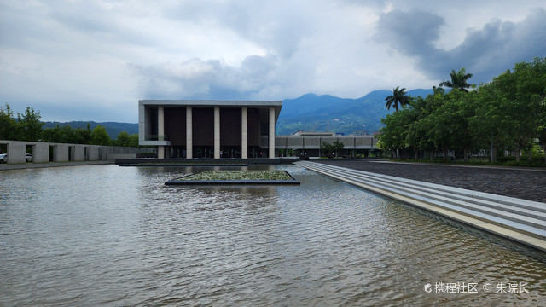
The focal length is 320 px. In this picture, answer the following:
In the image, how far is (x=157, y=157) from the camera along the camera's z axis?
64.7 meters

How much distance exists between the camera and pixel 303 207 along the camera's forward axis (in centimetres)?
1082

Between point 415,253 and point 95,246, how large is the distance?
6208 millimetres

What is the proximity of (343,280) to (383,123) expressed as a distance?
228 feet

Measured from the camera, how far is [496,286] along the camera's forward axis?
4.52 m

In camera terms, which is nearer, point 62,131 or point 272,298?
point 272,298

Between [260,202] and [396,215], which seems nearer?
[396,215]

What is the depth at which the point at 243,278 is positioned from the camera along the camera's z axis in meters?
4.74

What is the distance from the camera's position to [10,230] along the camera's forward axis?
7.55 metres

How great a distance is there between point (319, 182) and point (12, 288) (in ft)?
57.5

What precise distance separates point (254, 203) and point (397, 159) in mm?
62265

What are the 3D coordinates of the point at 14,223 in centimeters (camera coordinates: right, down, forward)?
(-673, 184, 827)

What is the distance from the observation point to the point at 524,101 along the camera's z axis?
30812mm

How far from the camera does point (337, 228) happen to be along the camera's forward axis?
7797 millimetres

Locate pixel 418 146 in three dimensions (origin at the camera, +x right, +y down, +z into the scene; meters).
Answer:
(25.83, -1.29, 56.34)

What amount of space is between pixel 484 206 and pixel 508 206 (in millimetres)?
661

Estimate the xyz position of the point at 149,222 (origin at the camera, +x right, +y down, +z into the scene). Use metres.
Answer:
(-3.30, 1.84, 8.50)

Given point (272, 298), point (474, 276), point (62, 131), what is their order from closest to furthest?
point (272, 298) → point (474, 276) → point (62, 131)

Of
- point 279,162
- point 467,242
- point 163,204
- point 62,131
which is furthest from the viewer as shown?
point 62,131

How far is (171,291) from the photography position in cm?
429

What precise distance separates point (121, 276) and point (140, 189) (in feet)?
39.5

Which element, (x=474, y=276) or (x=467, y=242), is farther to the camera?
(x=467, y=242)

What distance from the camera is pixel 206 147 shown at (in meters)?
66.6
